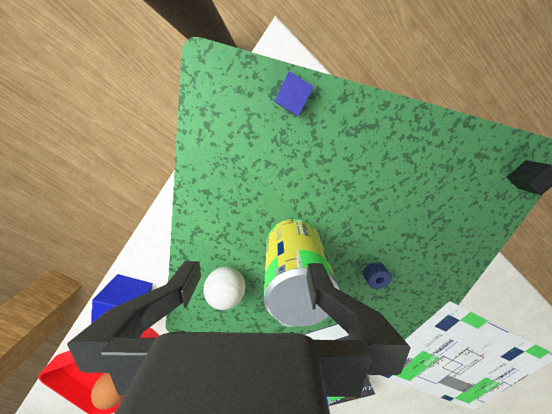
- Can you tell how far pixel column 362, row 77 is from the camera?
- 78.2 centimetres
- Can you tell how far the block at column 293, row 93 is from the camera?
- 22.1 centimetres
- Can you tell how far the gear at column 375, row 272 is from the camera?
- 30.6 centimetres
- Can you tell how far the ball at column 224, row 288 is from the camera?
- 27.7 centimetres
- Can you tell how far pixel column 159, row 202 is from the camera?
- 28.3 centimetres
- Can you tell how far the cube at column 532, row 177 is from the camera?
- 25.0 centimetres
- Is it the case that pixel column 240, row 7 lies farther from the camera than the can at column 291, row 272?
- Yes
- Camera-to-pixel column 170, row 74 range?
- 77.3 centimetres
